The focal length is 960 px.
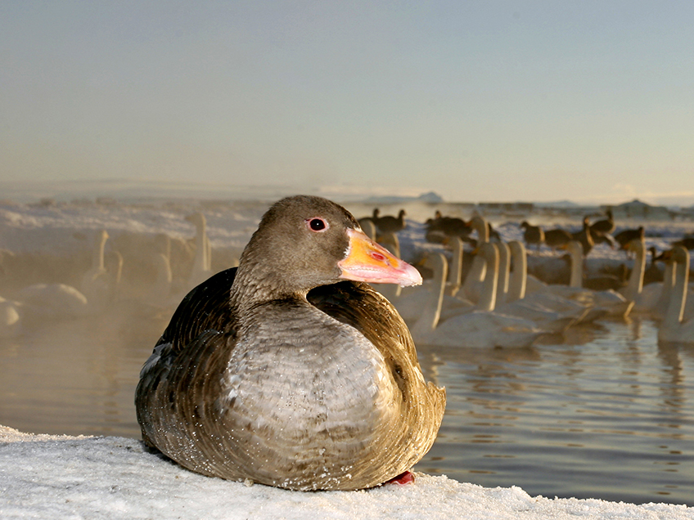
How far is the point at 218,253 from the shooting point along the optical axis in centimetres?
2441

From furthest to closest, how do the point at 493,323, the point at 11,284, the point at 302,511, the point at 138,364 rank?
the point at 11,284, the point at 493,323, the point at 138,364, the point at 302,511

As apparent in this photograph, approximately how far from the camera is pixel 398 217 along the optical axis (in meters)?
40.5

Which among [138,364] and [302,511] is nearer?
[302,511]

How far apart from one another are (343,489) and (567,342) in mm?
13035

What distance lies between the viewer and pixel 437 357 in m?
14.8

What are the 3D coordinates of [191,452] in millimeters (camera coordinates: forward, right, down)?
(4529, -714, 892)

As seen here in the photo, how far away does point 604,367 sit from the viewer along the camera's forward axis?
13.8m

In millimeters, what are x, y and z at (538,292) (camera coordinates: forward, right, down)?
(21682, 4356, 739)

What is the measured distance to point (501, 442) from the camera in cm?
858

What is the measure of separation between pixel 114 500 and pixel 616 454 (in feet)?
17.6

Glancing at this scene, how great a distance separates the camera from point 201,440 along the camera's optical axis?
14.5ft

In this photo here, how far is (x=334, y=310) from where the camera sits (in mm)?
4986

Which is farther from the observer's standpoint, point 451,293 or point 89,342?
point 451,293

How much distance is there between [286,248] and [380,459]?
3.59 ft

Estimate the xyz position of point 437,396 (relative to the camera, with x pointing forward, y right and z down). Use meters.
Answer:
(5.35, 0.51, 0.76)

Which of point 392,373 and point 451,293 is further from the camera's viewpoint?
point 451,293

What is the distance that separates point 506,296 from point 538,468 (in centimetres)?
1449

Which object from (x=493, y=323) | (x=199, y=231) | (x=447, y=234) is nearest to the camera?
(x=493, y=323)

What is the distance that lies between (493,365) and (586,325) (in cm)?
687

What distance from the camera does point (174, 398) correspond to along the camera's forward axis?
4573 mm

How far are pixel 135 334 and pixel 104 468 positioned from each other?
11.6 m

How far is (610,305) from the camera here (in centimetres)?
2112
